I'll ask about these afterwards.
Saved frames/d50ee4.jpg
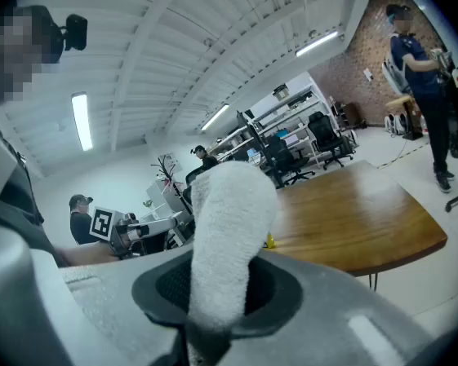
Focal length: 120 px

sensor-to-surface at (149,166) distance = 9.0 ft.
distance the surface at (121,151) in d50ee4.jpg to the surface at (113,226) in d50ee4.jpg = 10.9 ft.
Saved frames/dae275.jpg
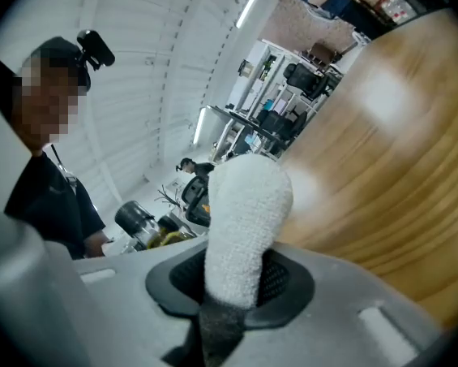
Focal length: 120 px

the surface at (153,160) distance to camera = 10.0 ft.
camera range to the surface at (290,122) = 6.7 ft.
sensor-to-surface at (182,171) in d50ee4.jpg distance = 10.5 ft.
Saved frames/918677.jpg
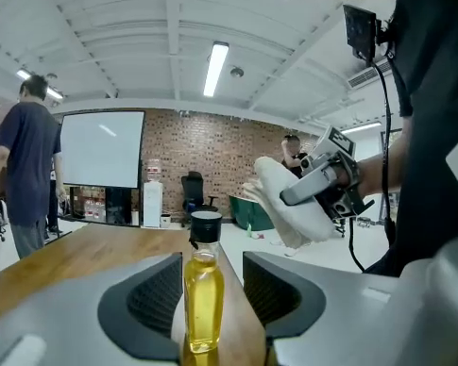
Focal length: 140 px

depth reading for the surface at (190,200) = 8.4 ft.
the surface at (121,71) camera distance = 5.9 ft.
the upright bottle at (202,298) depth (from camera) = 0.4 ft.
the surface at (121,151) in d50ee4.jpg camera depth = 7.7 ft.
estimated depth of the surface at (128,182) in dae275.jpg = 8.5 ft.
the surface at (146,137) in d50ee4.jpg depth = 9.2 ft.
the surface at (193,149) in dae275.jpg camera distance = 13.7 ft.
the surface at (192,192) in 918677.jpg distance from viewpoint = 8.5 ft.
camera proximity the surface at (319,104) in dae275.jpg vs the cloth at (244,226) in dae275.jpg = The cloth at (244,226) in dae275.jpg.
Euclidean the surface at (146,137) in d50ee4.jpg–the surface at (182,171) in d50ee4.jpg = 4.6 ft.
